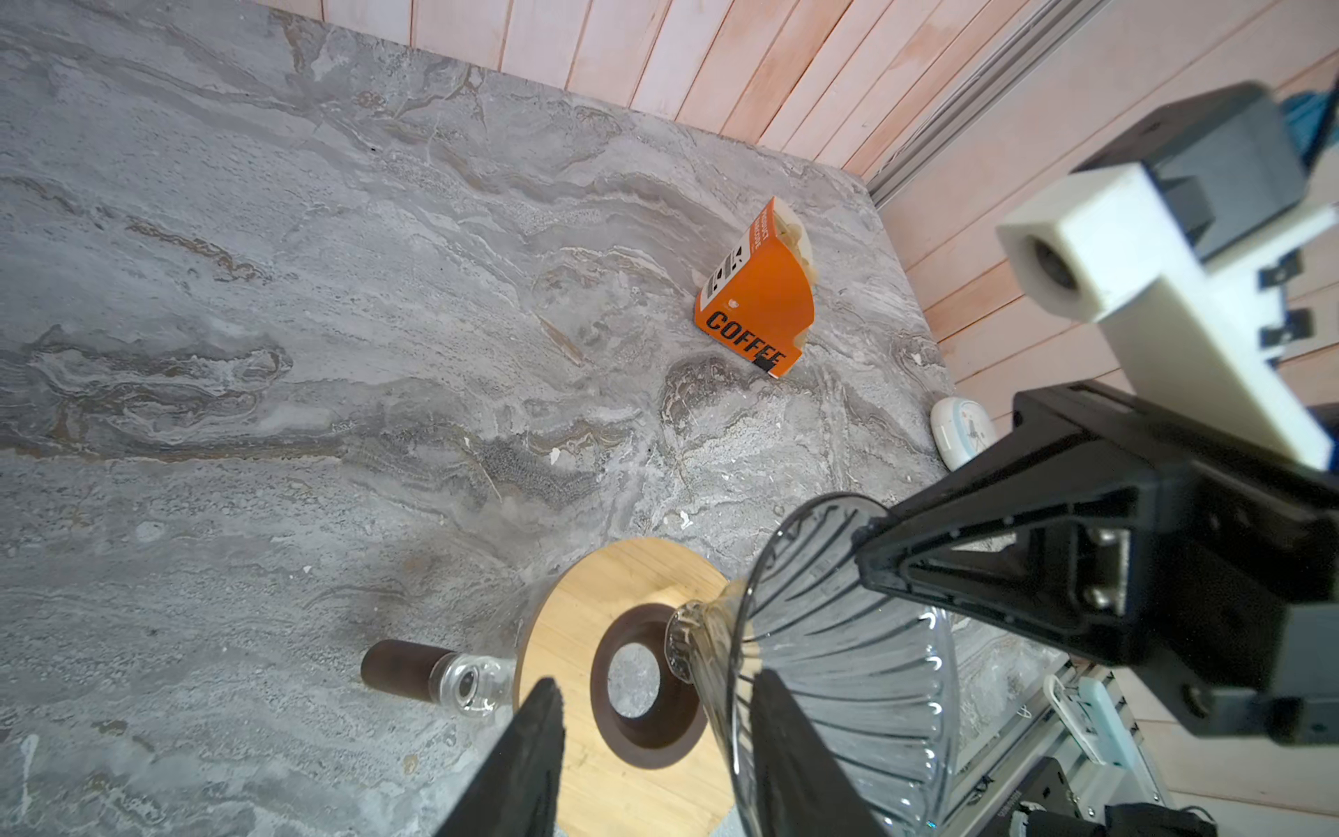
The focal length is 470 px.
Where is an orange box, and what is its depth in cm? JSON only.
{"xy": [755, 300], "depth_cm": 43.2}
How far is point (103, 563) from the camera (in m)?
0.23
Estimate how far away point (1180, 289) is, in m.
0.12
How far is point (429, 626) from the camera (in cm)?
28.2
